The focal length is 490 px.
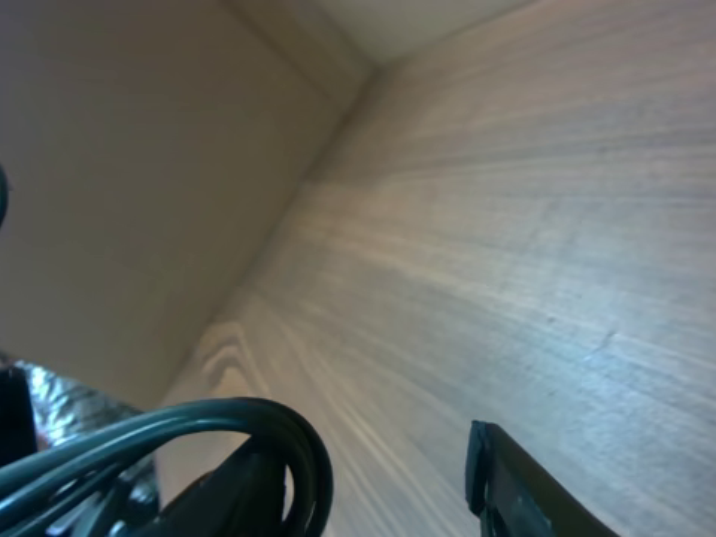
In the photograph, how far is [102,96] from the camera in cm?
78.1

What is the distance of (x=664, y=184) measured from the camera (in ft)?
1.004

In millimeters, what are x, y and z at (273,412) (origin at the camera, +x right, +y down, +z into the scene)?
(-15, 26, 87)

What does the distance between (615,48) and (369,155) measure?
382 mm

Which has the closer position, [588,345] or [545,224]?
[588,345]

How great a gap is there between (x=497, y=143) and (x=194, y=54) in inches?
22.74

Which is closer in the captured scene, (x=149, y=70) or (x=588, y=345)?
(x=588, y=345)

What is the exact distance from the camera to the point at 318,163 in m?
0.908

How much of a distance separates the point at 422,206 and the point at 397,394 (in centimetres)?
22.0

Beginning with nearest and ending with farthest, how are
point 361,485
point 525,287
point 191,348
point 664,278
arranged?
1. point 664,278
2. point 525,287
3. point 361,485
4. point 191,348

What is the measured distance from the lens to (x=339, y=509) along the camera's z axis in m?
0.387

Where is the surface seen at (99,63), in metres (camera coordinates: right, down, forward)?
(-0.402, -0.320, 0.773)

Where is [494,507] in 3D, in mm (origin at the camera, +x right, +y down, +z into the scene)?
(23, 40, 80)

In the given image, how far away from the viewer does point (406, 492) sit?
0.343 m

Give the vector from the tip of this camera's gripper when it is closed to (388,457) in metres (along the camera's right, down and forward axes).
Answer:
(0.019, 0.112, 0.280)

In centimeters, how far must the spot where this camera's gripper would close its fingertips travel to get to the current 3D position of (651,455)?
20.6

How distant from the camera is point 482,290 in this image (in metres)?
0.391

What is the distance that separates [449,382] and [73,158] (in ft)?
2.332

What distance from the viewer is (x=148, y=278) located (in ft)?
2.778

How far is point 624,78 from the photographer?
1.276 feet

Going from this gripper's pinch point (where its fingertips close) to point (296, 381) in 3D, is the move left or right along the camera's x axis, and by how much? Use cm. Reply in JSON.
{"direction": "left", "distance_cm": 7.4}

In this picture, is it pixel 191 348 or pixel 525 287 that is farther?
pixel 191 348

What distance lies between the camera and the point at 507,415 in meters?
0.310

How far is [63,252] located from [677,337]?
2.773 feet

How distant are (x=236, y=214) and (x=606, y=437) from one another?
29.32 inches

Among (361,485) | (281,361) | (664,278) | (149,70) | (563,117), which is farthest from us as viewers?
(149,70)

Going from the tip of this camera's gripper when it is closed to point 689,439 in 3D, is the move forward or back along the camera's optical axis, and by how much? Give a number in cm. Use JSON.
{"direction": "forward", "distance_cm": 12.8}
